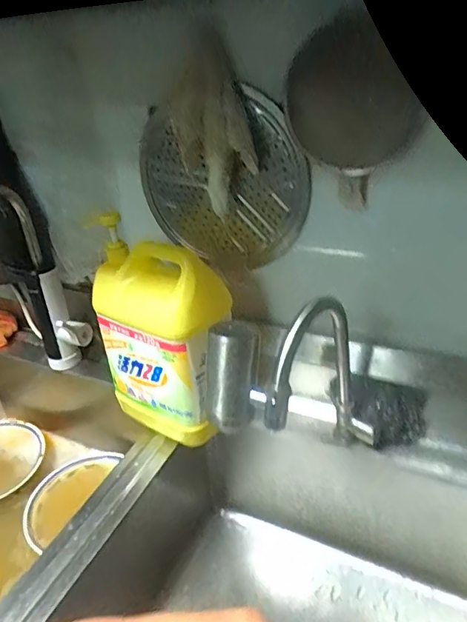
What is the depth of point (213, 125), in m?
0.609
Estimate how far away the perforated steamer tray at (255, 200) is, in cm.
69.1
